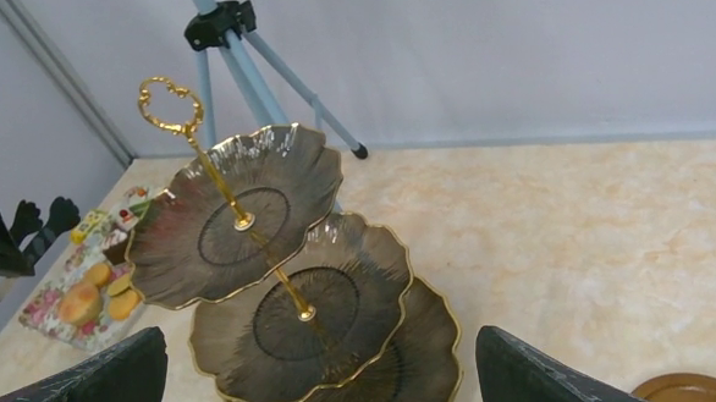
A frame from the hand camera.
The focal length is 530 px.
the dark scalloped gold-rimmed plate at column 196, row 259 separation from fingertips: 0.249 m.
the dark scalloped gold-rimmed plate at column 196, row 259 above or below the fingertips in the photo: Above.
